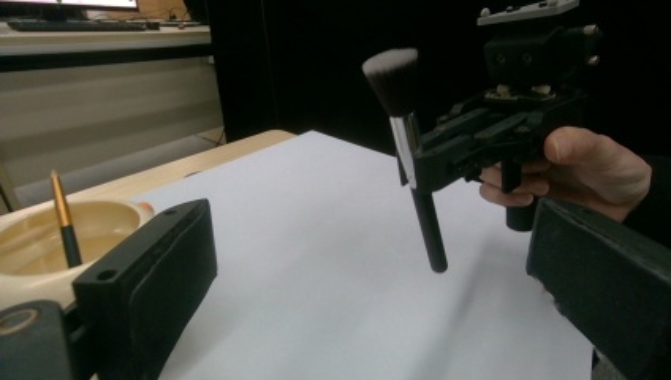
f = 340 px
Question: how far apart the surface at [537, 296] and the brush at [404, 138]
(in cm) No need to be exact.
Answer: 25cm

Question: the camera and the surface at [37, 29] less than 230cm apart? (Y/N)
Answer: Y

